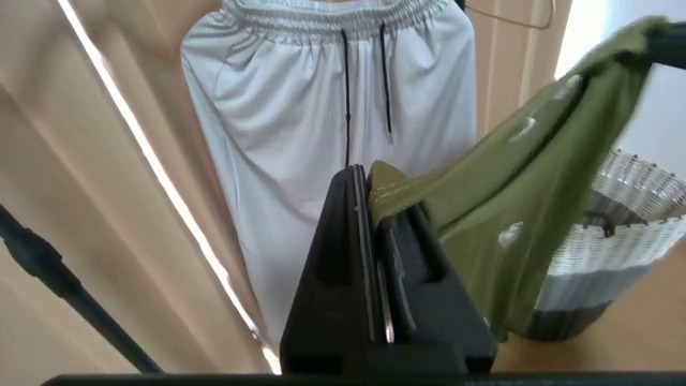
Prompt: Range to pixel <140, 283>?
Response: about 707 mm

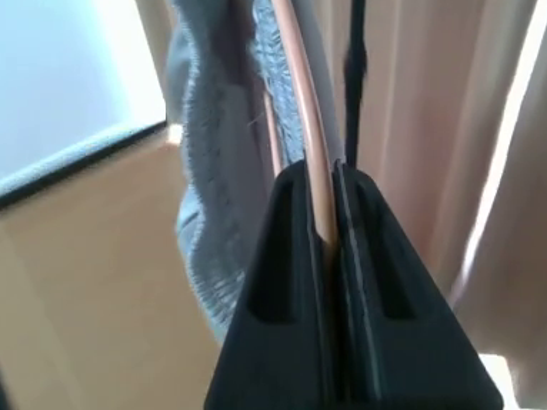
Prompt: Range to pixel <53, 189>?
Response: about 1843 mm

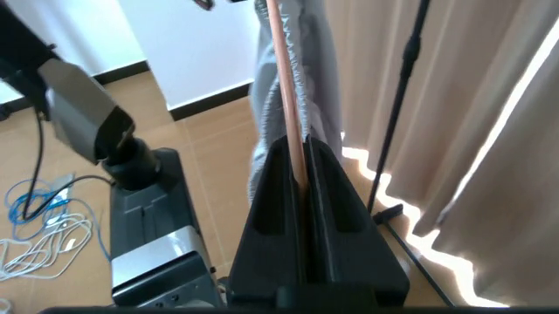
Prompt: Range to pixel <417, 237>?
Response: about 1118 mm

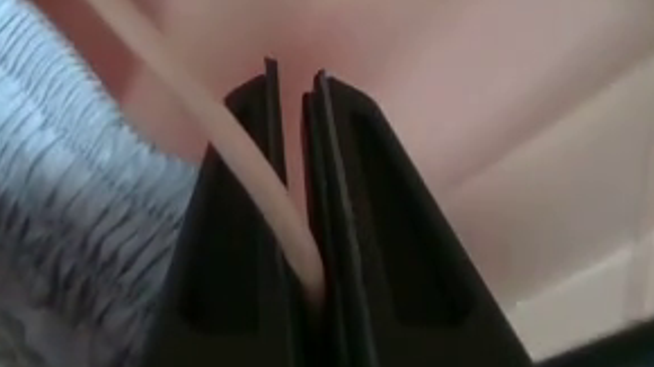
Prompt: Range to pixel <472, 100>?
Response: about 512 mm

